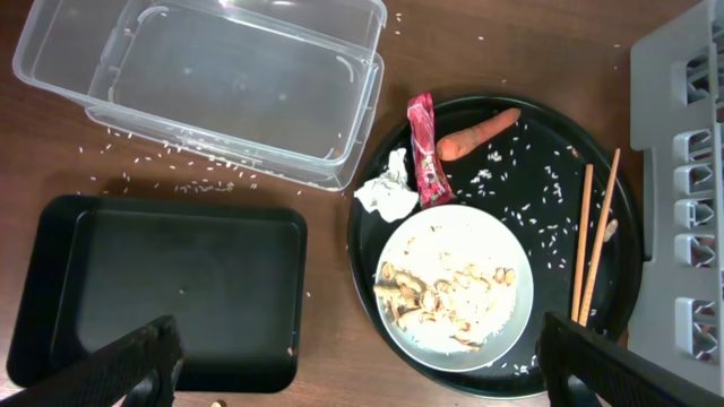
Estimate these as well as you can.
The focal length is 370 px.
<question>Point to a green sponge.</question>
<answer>This image doesn't seem to have a green sponge in it.</answer>
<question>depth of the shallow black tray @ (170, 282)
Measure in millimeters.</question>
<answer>It's 405 mm away.</answer>
